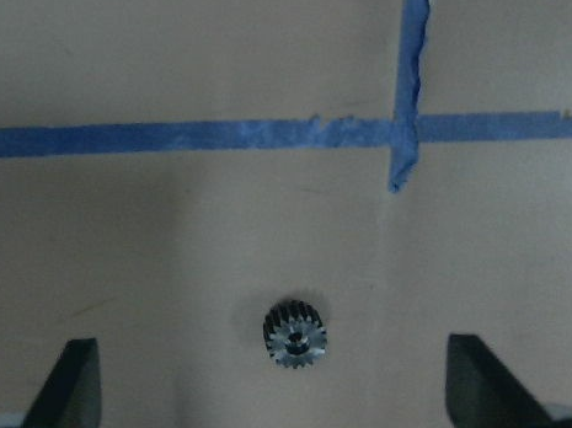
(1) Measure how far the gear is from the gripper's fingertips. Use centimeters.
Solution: 4.7
